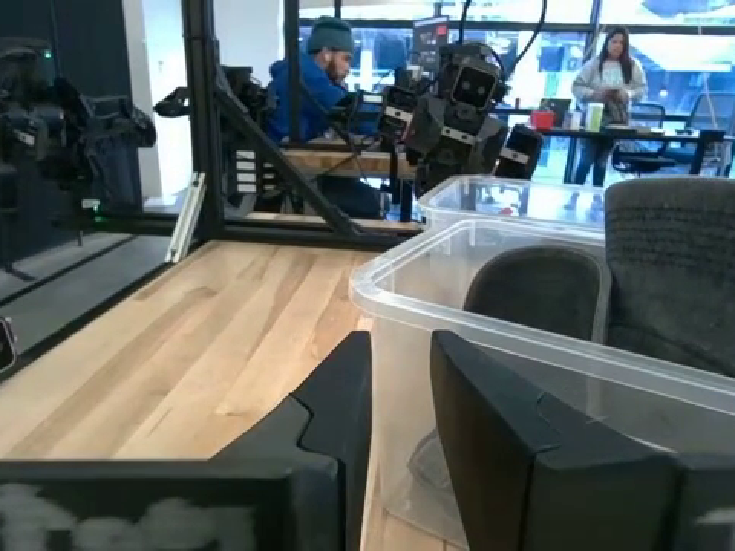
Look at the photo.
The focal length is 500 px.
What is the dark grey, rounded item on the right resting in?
It is resting in a clear plastic bin.
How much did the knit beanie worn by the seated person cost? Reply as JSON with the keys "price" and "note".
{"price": null, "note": "The price of the beanie can't be told from the photo."}
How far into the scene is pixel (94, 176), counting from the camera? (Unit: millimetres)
822 millimeters
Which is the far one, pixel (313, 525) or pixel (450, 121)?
pixel (450, 121)
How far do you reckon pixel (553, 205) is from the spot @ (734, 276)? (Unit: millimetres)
295 millimeters
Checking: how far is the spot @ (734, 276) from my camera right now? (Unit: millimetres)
212 millimeters
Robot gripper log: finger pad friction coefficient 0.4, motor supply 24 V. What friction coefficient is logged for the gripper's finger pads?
The logged friction coefficient for the finger pads is 0.4.
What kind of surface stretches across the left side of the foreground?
A light wooden tabletop
